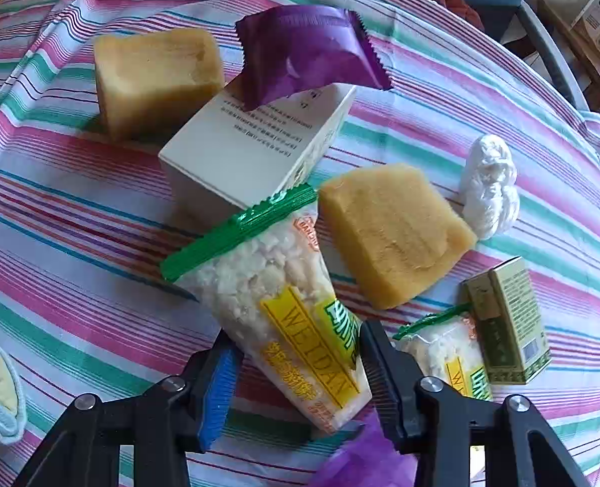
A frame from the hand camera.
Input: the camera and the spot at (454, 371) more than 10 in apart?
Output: no
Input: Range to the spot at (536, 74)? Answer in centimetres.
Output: Roughly 26.5 cm from the viewpoint.
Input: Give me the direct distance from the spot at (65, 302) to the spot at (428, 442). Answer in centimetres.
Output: It comes to 17.0 cm.
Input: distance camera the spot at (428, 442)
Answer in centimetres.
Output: Estimated at 5.7 cm.
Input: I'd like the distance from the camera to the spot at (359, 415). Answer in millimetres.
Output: I'd say 135 mm.
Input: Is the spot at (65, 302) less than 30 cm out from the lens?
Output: yes
